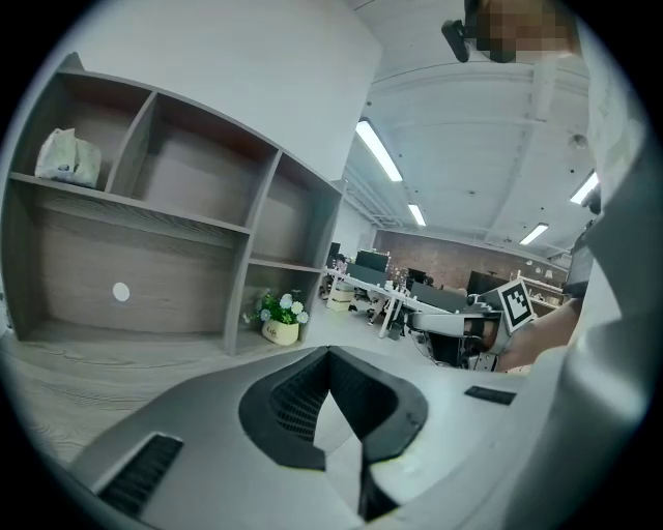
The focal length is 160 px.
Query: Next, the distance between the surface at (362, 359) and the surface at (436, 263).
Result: Estimated: 558 centimeters.
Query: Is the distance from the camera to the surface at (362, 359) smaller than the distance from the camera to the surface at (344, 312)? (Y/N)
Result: Y
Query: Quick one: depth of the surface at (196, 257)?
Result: Depth: 35 centimeters.
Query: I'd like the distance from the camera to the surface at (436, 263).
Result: 455 centimeters or so.
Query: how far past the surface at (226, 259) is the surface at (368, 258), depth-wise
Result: by 247 centimeters
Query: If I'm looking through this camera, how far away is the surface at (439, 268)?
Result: The surface at (439, 268) sits about 449 centimeters away.
